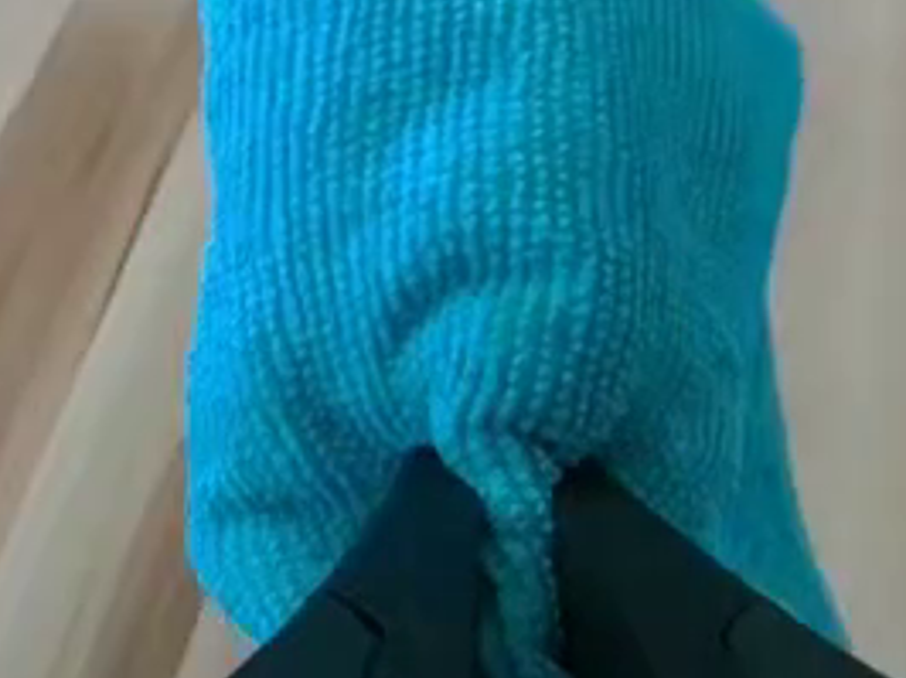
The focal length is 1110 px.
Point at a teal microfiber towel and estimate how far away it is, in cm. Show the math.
Pixel: (502, 83)
Endpoints: (189, 405), (770, 364)
Span in pixels = √((770 - 189)² + (405 - 364)²) = 582 px
Actual span ≈ 6.4 cm
Depth = focal length · actual span / span in pixels = 1110 · 6.4 / 582 = 12.2 cm
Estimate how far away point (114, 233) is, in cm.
24.7
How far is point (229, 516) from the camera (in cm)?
11.3
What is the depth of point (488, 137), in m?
0.11
